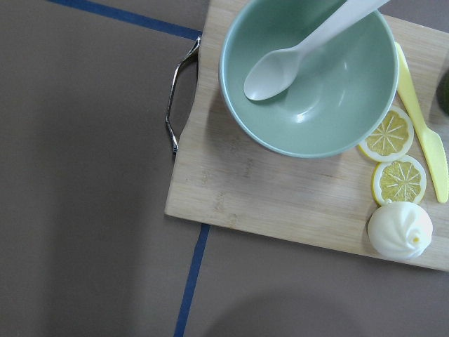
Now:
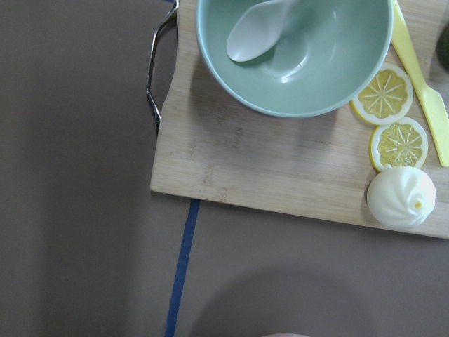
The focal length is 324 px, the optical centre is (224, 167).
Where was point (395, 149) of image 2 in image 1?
[395, 185]
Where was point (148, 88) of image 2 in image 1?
[167, 119]
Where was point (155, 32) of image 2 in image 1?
[177, 67]
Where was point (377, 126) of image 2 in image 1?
[380, 163]
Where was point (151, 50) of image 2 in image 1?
[172, 84]
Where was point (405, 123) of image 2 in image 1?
[406, 161]
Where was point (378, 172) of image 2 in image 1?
[379, 206]
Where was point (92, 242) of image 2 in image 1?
[106, 261]
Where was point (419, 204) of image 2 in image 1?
[416, 239]
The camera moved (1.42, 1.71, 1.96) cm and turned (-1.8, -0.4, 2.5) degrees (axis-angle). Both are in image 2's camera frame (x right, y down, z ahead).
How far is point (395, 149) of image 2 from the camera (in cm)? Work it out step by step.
In image 1: (395, 185)
Lens distortion: small
With the camera's turn undone = (395, 185) rotated by (1.8, 0.4, -2.5) degrees = (398, 167)
Parallax in y = 167 - 149 = 18 px
Pixels from centre = 167 - 167 = 0 px
Depth = (focal length * move down - pixels from centre * move ahead) / parallax = (324 * 1.71 - 0 * 1.96) / 18 = (554.04 - 0) / 18 = 554.04 / 18 = 30.8 cm
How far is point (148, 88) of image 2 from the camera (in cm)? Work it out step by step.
In image 1: (167, 119)
Lens distortion: small
With the camera's turn undone = (167, 119) rotated by (1.8, 0.4, -2.5) degrees = (167, 111)
Parallax in y = 111 - 88 = 23 px
Pixels from centre = 111 - 167 = -56 px
Depth = (focal length * move down - pixels from centre * move ahead) / parallax = (324 * 1.71 - (-56) * 1.96) / 23 = (554.04 - (-109.76)) / 23 = 663.8 / 23 = 28.9 cm
